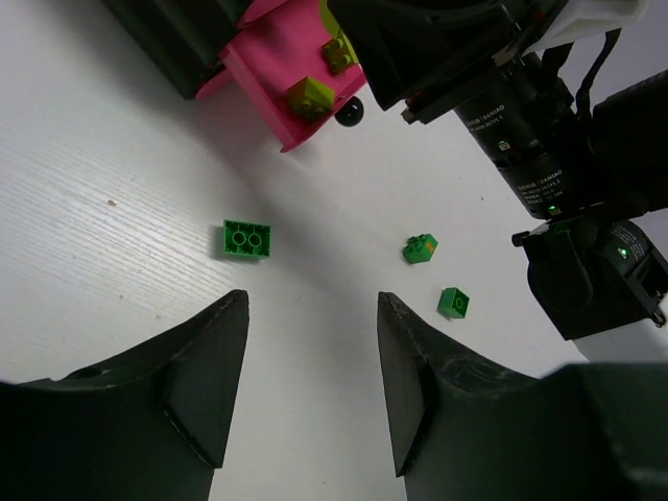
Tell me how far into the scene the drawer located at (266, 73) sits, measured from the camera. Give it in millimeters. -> 368 mm.
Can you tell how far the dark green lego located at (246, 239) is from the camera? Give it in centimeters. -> 39.5 cm.
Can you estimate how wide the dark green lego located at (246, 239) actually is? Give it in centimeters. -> 4.5 cm.
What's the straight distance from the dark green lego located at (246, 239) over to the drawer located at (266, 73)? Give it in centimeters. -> 15.3 cm.
